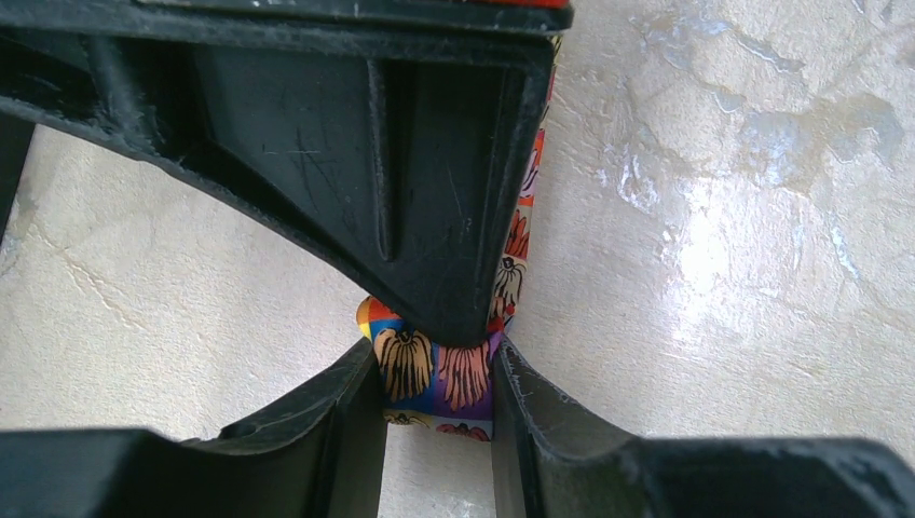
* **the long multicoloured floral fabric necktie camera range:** 12 cm
